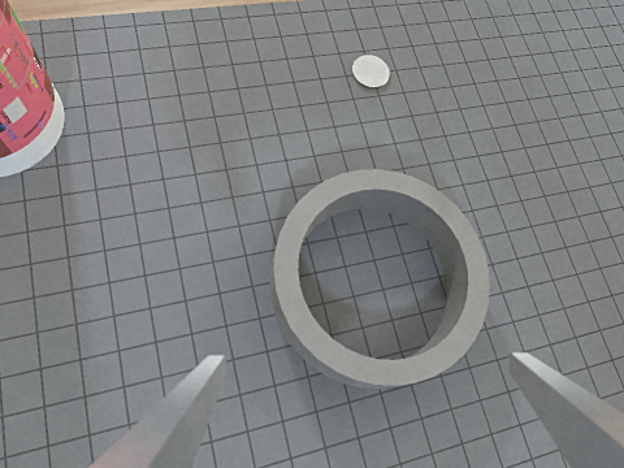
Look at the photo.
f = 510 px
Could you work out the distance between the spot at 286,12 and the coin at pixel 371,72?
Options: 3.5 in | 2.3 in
2.3 in
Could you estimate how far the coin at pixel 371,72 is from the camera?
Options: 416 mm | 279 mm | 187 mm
279 mm
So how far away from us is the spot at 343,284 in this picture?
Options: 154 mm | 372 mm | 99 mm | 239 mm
239 mm
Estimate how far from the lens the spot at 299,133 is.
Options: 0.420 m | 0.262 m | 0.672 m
0.262 m
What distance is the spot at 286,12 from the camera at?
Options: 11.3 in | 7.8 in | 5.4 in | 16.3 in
11.3 in
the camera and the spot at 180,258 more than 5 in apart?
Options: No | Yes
Yes
